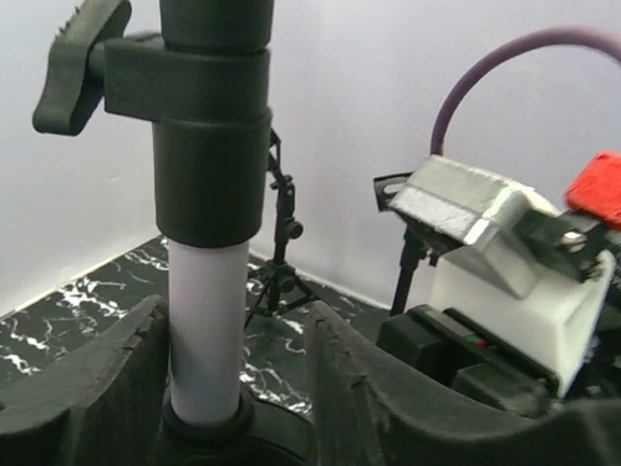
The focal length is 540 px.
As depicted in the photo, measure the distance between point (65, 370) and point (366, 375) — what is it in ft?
0.169

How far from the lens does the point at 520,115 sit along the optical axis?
2.124 feet

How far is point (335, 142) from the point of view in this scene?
2.536ft

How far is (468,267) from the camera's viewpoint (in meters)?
0.196

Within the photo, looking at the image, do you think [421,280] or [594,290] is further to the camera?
[421,280]

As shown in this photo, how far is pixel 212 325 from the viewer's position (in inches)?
5.04

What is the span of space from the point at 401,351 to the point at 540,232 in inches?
2.37

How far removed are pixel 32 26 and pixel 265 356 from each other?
18.82 inches

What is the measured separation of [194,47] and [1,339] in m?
0.640

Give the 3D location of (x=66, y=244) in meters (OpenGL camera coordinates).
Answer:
(-0.345, -0.016, -0.725)

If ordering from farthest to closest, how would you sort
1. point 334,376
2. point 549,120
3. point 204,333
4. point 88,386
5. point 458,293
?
point 549,120, point 458,293, point 204,333, point 334,376, point 88,386

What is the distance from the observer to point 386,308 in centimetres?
77.4

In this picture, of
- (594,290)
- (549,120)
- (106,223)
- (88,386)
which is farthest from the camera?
(106,223)

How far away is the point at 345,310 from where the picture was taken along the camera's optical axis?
0.755m

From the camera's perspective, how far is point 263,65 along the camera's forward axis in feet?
0.342

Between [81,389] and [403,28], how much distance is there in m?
0.670

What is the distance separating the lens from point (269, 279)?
663 millimetres

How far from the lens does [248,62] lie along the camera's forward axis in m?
0.101

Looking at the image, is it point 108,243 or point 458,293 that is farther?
point 108,243

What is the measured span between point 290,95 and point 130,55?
700 mm

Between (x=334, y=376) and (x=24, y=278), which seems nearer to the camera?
(x=334, y=376)

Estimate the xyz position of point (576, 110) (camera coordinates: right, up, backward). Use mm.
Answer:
(285, 132, -619)

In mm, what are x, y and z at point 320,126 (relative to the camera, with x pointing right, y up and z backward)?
(12, 150, -773)
